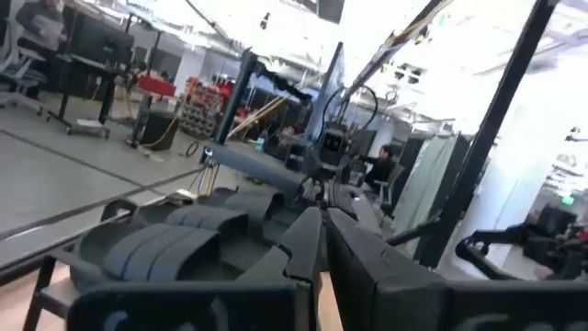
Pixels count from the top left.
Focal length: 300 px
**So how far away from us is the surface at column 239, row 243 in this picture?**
That's 0.364 m.

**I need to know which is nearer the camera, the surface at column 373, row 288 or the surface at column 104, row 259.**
That's the surface at column 373, row 288.

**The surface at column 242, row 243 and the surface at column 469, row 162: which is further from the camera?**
That would be the surface at column 469, row 162.

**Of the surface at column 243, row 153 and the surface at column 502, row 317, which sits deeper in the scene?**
That would be the surface at column 243, row 153.

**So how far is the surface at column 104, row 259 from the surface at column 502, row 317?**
Around 0.274 m.

